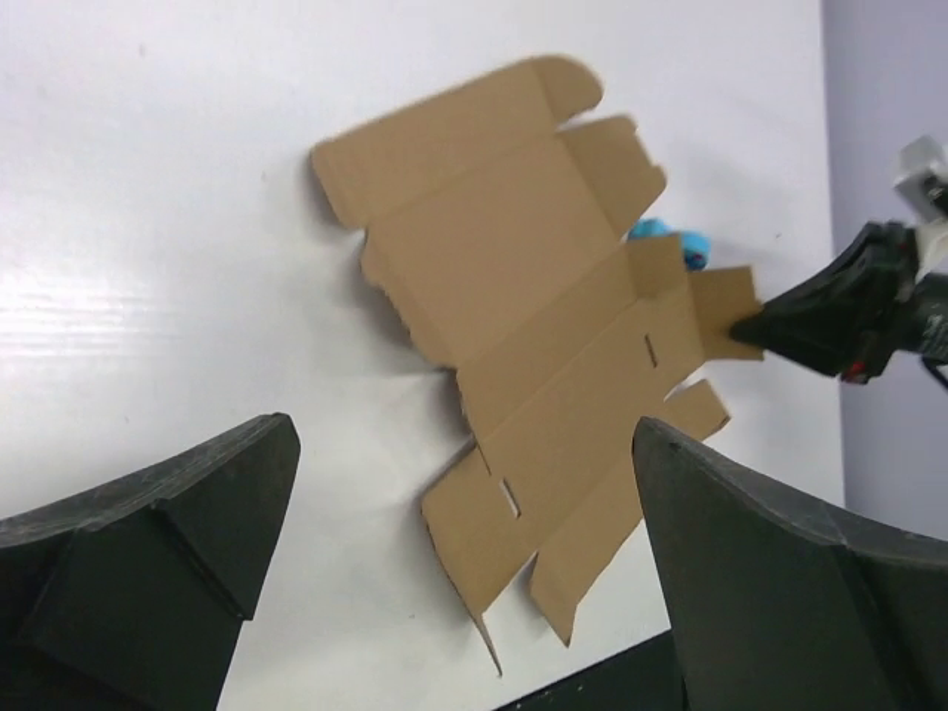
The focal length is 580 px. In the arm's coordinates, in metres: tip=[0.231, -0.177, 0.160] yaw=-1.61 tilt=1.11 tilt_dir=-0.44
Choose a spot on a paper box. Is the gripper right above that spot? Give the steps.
Paper box: at (519, 282)
Spot straight below the gripper: (269, 413)
Error right in the picture ≈ 0.154 m
Error up in the picture ≈ 0.083 m
Picture right, in the arm's axes = (cos(yaw), sin(yaw)) = (cos(-1.61), sin(-1.61)) = (-0.039, -0.999)
Picture up, in the arm's axes = (-sin(yaw), cos(yaw)) = (0.999, -0.039)
Move = error right × picture right + error up × picture up = 0.154 × (-0.039, -0.999) + 0.083 × (0.999, -0.039) = (0.077, -0.157) m
Target = tip + move = (0.231, -0.177) + (0.077, -0.157) = (0.308, -0.334) m
Length of the move = √(0.077² + (-0.157)²) = 0.175 m
Lined up (within 0.02 m)? 0.175 ≥ 0.02, so no
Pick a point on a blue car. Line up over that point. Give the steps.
Blue car: at (695, 243)
Spot straight below the gripper: (269, 413)
Error right in the picture ≈ 0.300 m
Error up in the picture ≈ 0.127 m
Picture right, in the arm's axes = (cos(yaw), sin(yaw)) = (cos(-1.61), sin(-1.61)) = (-0.039, -0.999)
Picture up, in the arm's axes = (-sin(yaw), cos(yaw)) = (0.999, -0.039)
Move = error right × picture right + error up × picture up = 0.300 × (-0.039, -0.999) + 0.127 × (0.999, -0.039) = (0.115, -0.305) m
Target = tip + move = (0.231, -0.177) + (0.115, -0.305) = (0.346, -0.482) m
Length of the move = √(0.115² + (-0.305)²) = 0.326 m
Lined up to begin with (within 0.02 m)? 0.326 ≥ 0.02, so no
